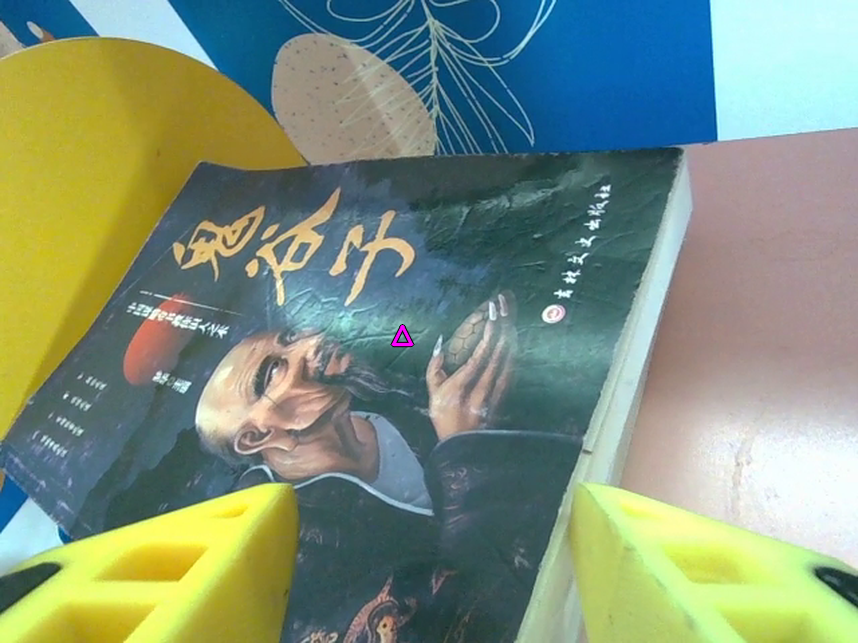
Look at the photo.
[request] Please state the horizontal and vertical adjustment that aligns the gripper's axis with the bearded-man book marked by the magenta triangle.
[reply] 8 millimetres to the left and 5 millimetres up
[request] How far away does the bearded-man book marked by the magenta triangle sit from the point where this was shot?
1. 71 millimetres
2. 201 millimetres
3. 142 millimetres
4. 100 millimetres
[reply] 3
